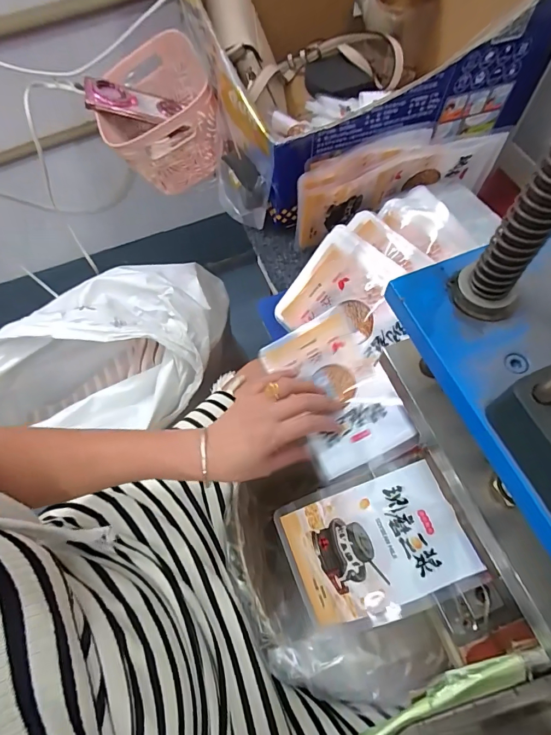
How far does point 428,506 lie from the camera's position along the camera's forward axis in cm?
33.0

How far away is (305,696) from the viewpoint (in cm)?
41.4

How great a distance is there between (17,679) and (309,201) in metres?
0.456

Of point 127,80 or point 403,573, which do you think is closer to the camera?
point 403,573

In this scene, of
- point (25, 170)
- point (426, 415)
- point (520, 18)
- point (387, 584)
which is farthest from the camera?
point (25, 170)

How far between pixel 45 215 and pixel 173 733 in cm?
108.5

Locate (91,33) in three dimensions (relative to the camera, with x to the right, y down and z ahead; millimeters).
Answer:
(-362, -654, 770)

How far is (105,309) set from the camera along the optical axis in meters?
0.660

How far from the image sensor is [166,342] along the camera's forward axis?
2.177 ft

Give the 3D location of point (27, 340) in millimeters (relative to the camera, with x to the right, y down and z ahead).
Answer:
(-436, -47, 691)

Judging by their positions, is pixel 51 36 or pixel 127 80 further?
pixel 51 36

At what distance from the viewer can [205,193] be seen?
1.057 m

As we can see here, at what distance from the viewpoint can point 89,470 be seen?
0.358 m

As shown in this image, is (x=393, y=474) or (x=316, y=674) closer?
(x=393, y=474)

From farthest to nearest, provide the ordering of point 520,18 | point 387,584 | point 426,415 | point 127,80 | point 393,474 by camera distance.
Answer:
point 127,80 > point 520,18 > point 393,474 > point 387,584 > point 426,415

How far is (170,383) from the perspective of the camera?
28.18 inches

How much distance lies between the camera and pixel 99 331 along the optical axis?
0.646m

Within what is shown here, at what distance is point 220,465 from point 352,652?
0.818 feet

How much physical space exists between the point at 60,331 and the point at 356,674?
616 mm

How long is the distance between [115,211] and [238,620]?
101.4cm

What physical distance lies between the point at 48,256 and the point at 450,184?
1047 millimetres

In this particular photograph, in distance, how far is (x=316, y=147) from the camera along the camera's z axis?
0.445m

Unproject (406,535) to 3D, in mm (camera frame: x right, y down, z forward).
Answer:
(107, 137, 321)
